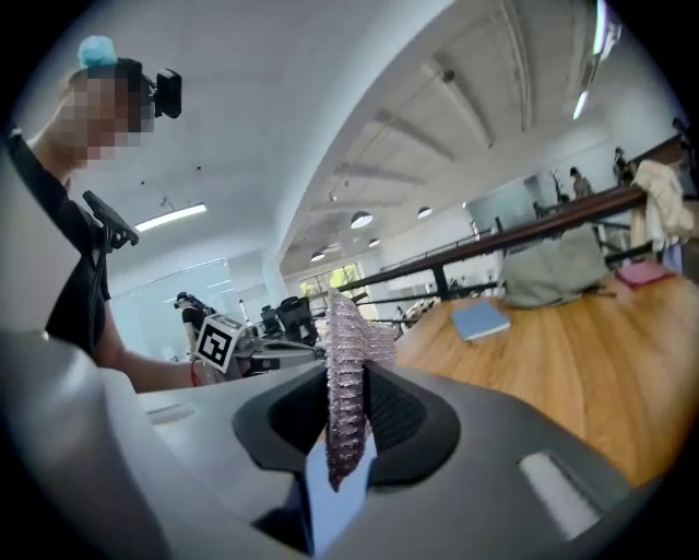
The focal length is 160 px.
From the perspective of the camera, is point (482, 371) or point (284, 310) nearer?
point (482, 371)

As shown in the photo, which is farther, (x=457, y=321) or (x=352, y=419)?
(x=457, y=321)

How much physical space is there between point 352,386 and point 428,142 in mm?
4773

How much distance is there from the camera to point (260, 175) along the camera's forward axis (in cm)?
263.1

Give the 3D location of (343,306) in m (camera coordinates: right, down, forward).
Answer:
(-0.004, 0.017, 0.103)

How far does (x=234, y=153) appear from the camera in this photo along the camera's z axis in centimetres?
192.4

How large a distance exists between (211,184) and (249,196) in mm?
866

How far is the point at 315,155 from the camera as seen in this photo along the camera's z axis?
52.44 inches

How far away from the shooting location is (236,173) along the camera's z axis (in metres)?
2.308

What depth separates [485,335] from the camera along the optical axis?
1.204 feet

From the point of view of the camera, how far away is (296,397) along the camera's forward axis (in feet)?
0.210

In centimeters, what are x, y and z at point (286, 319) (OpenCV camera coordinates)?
(-82.8, 53.0, 203.9)

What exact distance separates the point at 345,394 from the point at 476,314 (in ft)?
1.939

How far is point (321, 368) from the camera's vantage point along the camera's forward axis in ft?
0.280

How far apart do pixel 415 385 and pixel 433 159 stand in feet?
17.766

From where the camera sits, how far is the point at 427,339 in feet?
1.639

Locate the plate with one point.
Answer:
[329, 498]

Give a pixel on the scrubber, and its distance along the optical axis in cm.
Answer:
[344, 384], 8.6 cm

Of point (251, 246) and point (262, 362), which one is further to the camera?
point (251, 246)
